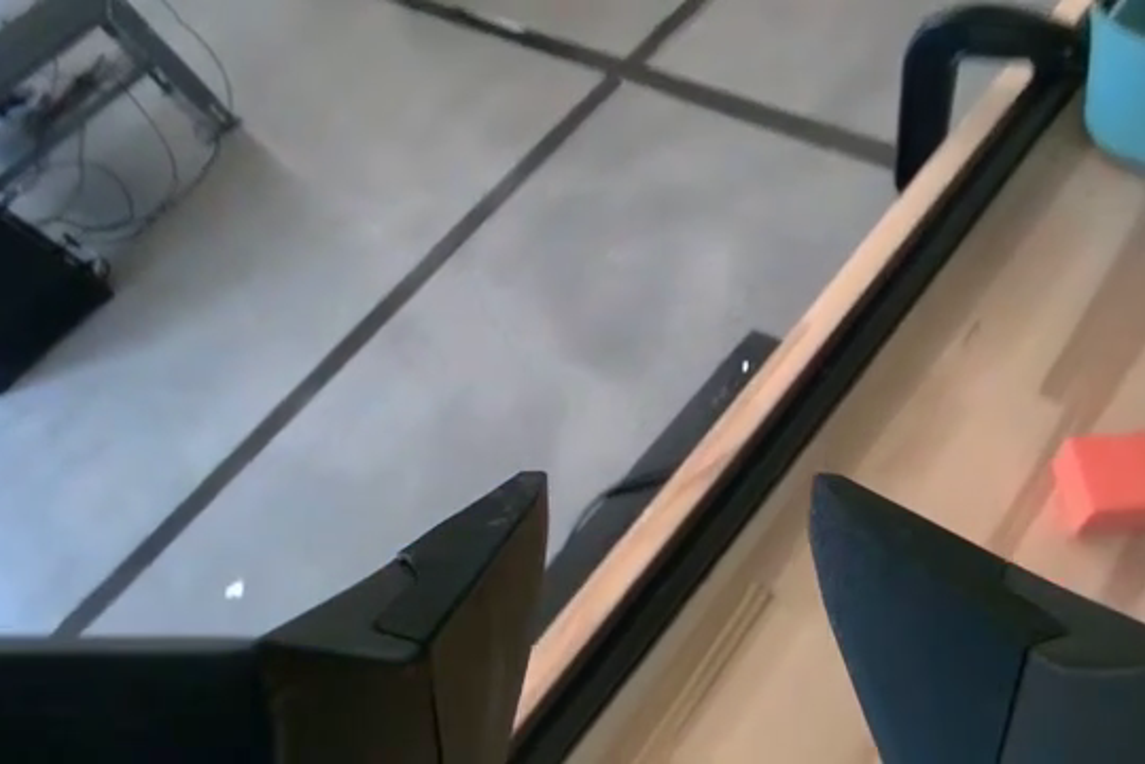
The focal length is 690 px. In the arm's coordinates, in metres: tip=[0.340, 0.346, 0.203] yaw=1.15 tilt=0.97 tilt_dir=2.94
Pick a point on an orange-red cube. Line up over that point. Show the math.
Orange-red cube: at (1116, 497)
Where the gripper would land: (814, 710)
Gap right in the image: about 0.125 m
Gap up in the image: about 0.065 m
Image right, in the arm's axes = (cos(yaw), sin(yaw)) = (cos(1.15), sin(1.15)) = (0.408, 0.913)
Image up, in the arm's axes = (-sin(yaw), cos(yaw)) = (-0.913, 0.408)
Move = gap right * image right + gap up * image up = 0.125 * (0.408, 0.913) + 0.065 * (-0.913, 0.408) = (-0.008, 0.141) m
Target = tip + move = (0.340, 0.346) + (-0.008, 0.141) = (0.332, 0.487) m
Length of the move = sqrt((-0.008)^2 + 0.141^2) = 0.141 m
Already lined up (within 0.02 m)? 0.141 >= 0.02, so no
